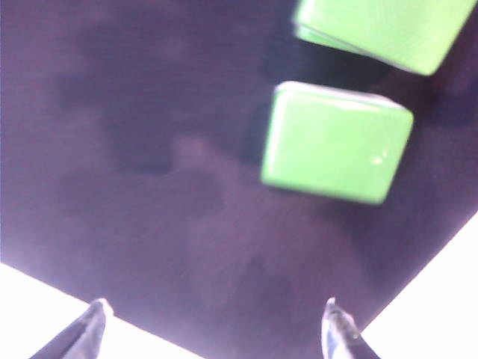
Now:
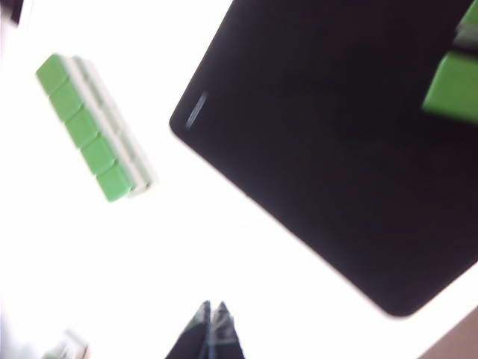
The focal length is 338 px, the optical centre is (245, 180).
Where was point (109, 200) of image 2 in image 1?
out of view
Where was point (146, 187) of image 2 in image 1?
out of view
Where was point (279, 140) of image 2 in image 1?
[79, 214]
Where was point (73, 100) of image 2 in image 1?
out of view
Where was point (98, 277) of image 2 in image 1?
out of view
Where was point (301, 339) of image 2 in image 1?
out of view
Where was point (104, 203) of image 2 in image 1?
out of view
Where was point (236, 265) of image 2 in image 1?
out of view
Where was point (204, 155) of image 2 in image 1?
out of view
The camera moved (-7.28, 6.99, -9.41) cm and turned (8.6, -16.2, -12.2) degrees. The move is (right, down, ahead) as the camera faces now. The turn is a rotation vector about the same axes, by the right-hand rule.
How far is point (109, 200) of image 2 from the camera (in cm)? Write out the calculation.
Same point in image 1: out of view, so can't triangulate
Depth by eye ≈ 35.0 cm
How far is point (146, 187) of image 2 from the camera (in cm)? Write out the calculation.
Same point in image 1: out of view, so can't triangulate
Depth by eye ≈ 38.0 cm
